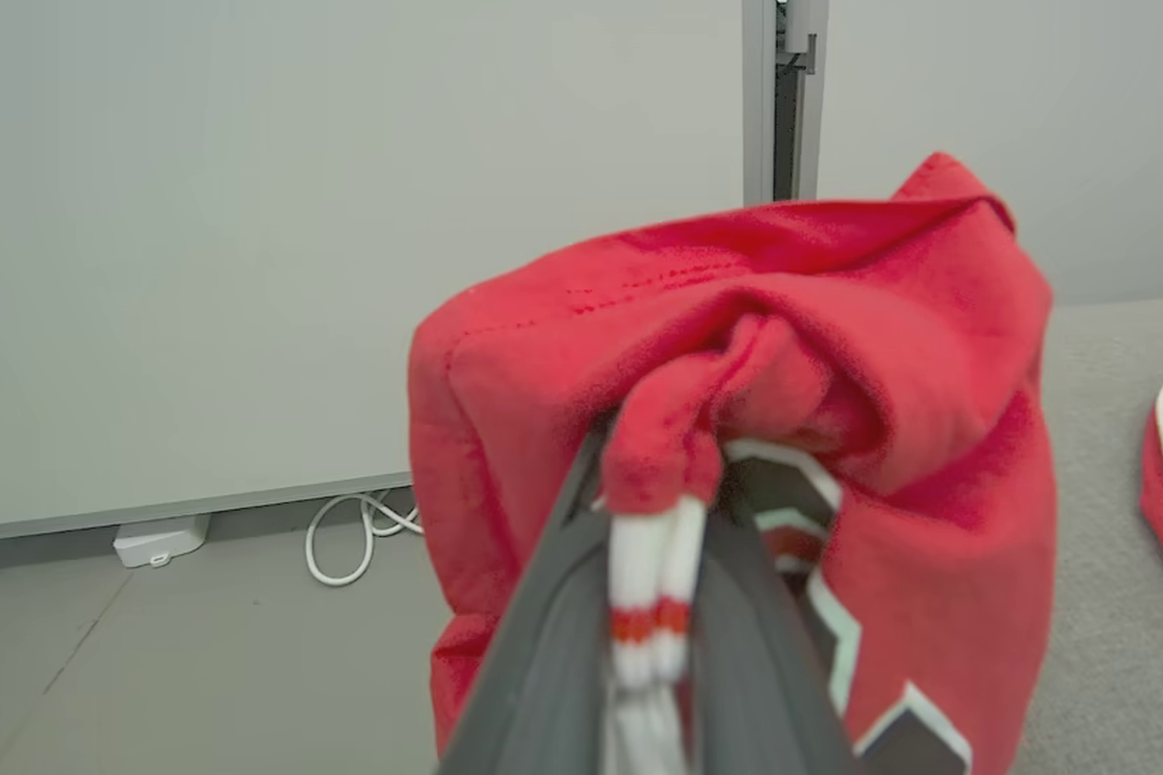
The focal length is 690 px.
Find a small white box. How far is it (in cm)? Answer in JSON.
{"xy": [152, 540], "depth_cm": 82.4}
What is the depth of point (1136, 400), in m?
0.34
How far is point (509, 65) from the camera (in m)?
0.61
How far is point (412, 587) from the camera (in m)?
0.77
